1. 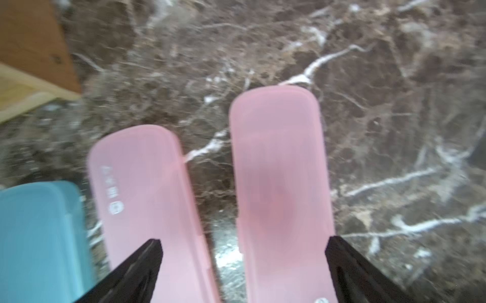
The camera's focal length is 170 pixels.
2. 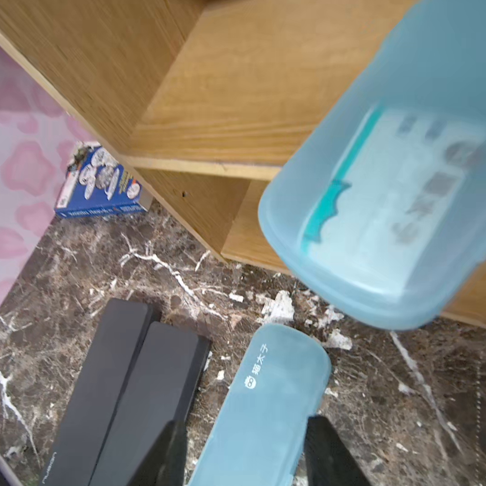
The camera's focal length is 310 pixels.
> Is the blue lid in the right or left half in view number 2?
right
